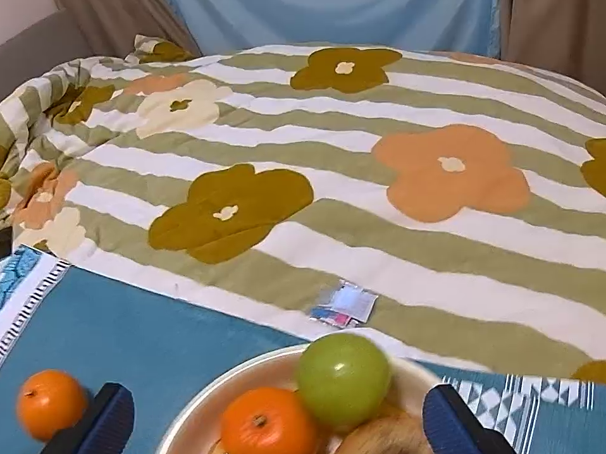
width across the green apple at column 343, row 375: 5cm
the orange at column 269, row 435 range from camera: 19cm
